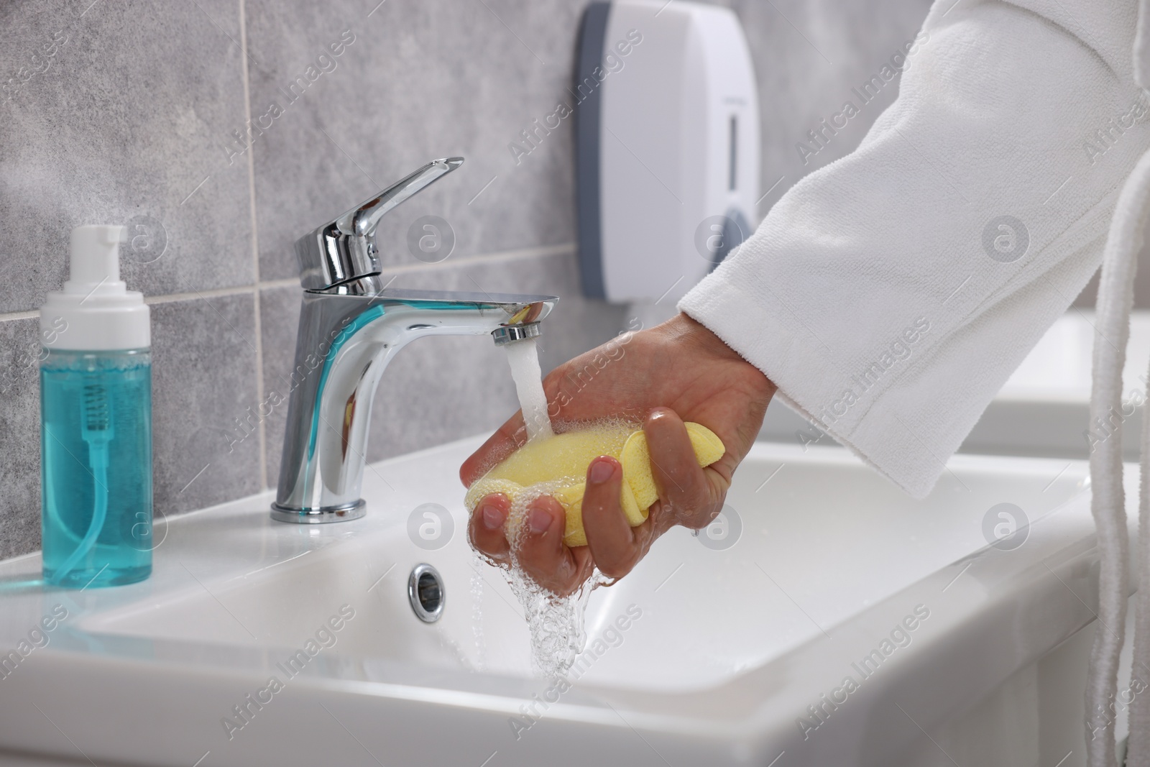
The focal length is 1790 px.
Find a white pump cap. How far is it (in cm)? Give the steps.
Position in the image: (95, 299)
Edges: (95, 350), (97, 226)
Size in pixels = √((97 - 95)² + (350 - 226)²) = 124 px
Physical size ≈ 5.2 cm
Distance from the camera = focal length × physical size / size in pixels = 1790 × 5.2 / 124 = 75.1 cm
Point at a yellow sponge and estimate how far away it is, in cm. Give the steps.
Position in the image: (572, 471)
Edges: (468, 489), (724, 450)
Size in pixels = √((724 - 468)² + (489 - 450)²) = 259 px
Physical size ≈ 11.2 cm
Distance from the camera = focal length × physical size / size in pixels = 1790 × 11.2 / 259 = 77.4 cm
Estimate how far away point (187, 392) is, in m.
0.89
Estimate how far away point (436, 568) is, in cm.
88.5
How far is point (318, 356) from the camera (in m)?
0.86
